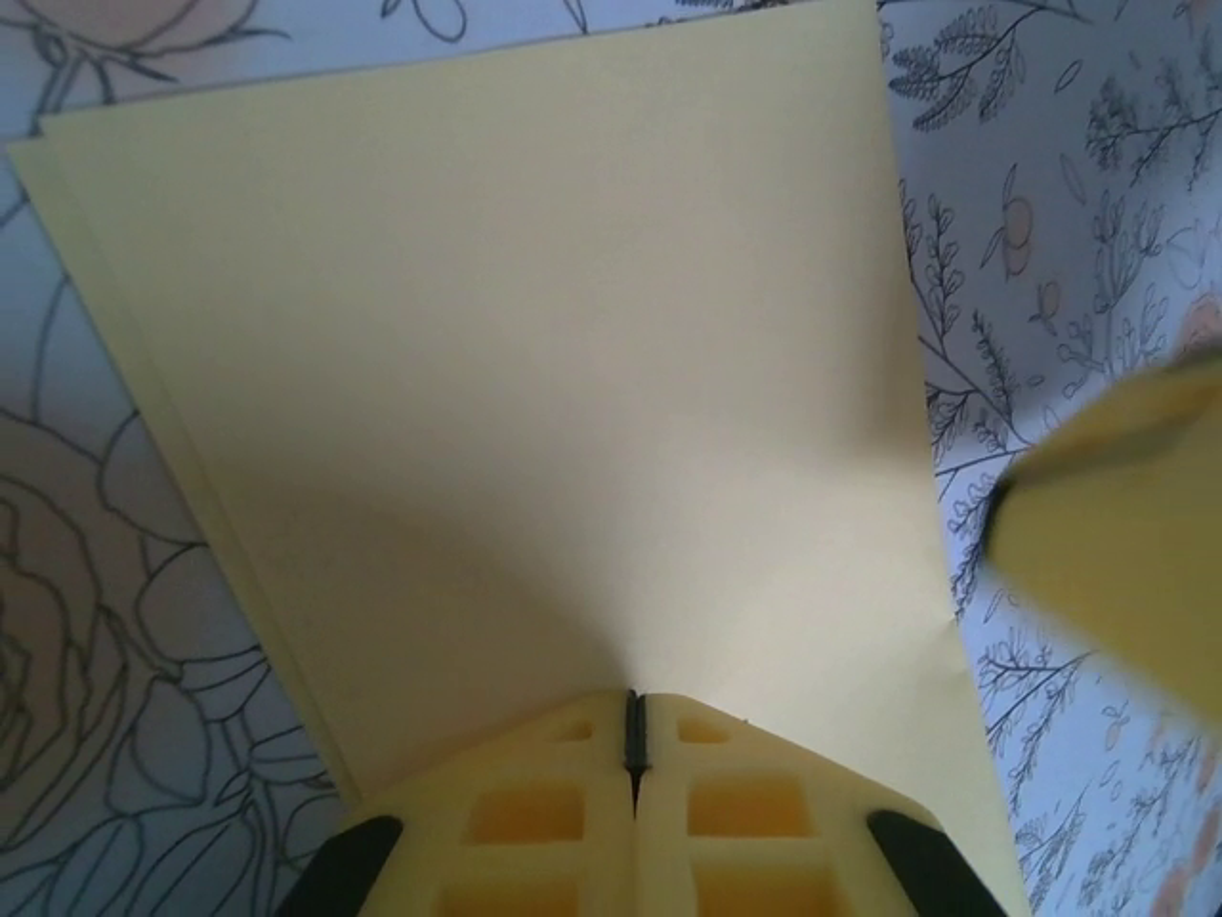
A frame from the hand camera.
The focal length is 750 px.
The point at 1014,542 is 0.029 m above the table.
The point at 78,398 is 0.000 m above the table.
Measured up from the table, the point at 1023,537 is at 0.030 m.
